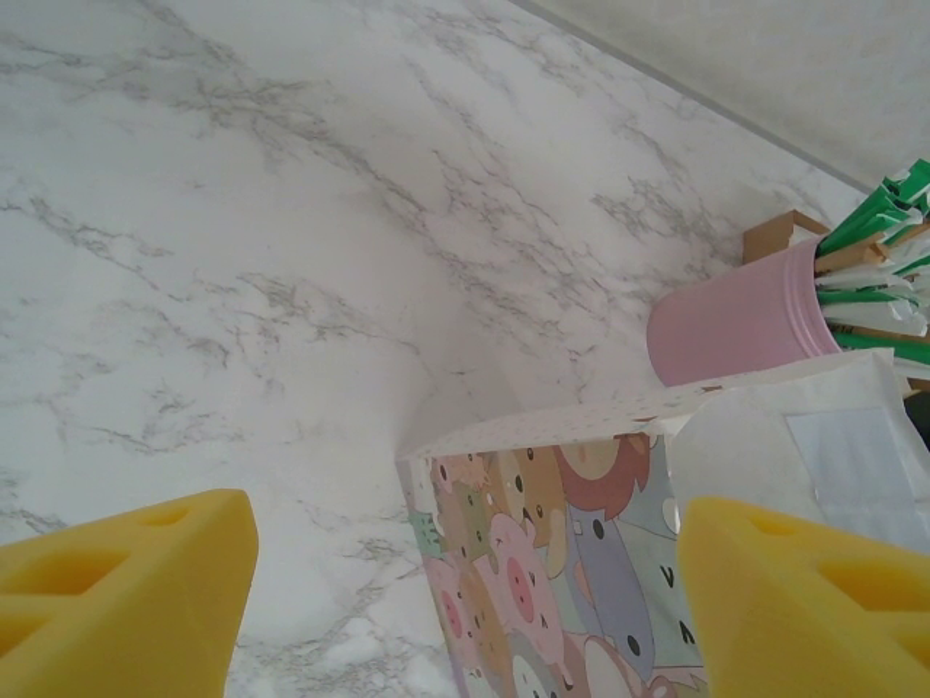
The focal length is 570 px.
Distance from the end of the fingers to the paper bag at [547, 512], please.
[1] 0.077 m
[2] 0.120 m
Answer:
2
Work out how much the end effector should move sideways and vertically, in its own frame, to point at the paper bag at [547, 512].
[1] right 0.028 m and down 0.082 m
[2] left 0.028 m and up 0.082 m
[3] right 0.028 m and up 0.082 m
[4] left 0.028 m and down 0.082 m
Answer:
1
